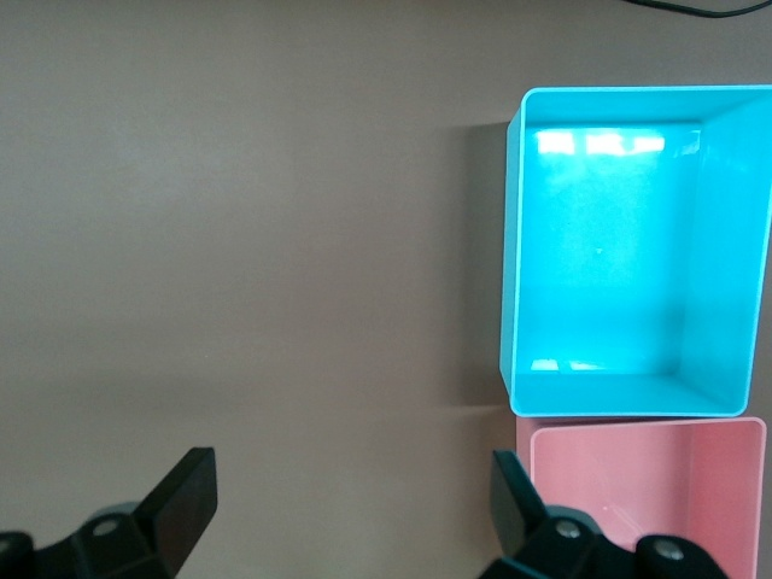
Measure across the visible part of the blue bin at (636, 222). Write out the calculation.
True size ≈ 32.1 cm
Opposite edges: (636, 87), (636, 415)
Apparent size = 415 - 87 = 328 px
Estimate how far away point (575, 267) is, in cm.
55.0
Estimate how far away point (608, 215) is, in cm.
54.0
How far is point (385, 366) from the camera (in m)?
0.567
